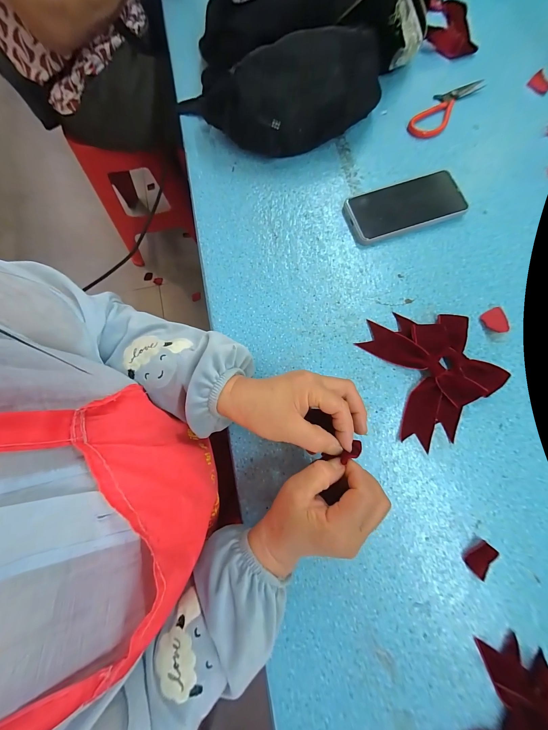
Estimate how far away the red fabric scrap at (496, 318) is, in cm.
35.5
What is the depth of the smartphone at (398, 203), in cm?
39.0
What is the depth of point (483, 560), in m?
0.29
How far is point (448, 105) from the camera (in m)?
0.43
